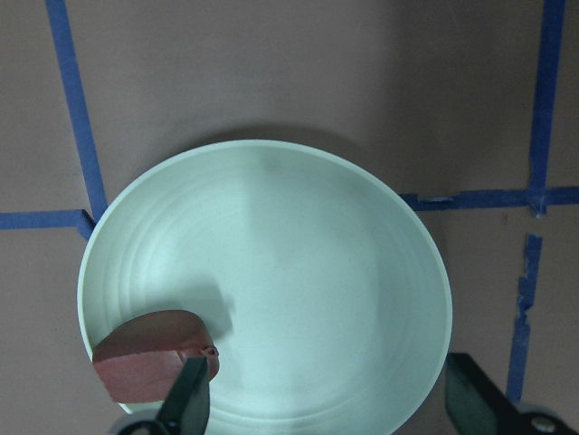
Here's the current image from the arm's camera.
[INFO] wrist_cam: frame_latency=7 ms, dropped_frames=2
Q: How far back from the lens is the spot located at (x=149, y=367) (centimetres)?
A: 21.4
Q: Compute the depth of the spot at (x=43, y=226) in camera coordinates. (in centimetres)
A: 24.1
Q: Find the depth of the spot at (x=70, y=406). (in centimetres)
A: 28.0
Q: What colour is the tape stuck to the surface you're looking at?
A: The tape is blue.
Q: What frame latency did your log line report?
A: 7 ms
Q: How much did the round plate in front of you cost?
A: I can't tell the plate's price from this photo.
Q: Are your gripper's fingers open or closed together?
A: Open
